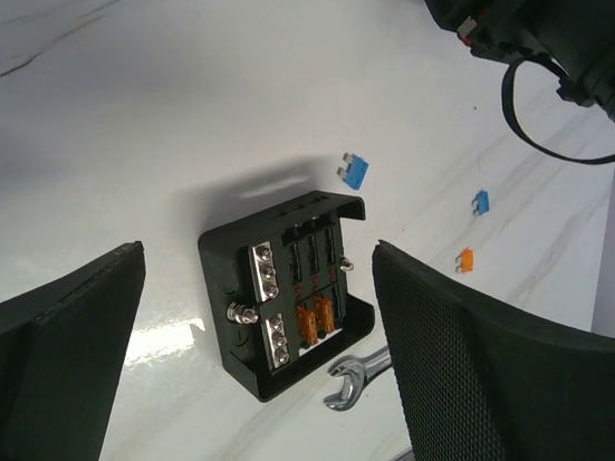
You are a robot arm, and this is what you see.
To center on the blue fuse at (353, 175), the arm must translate right.
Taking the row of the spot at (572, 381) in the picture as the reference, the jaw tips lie above it.
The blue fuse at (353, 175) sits 277 mm from the camera.
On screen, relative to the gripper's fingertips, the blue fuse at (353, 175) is higher.
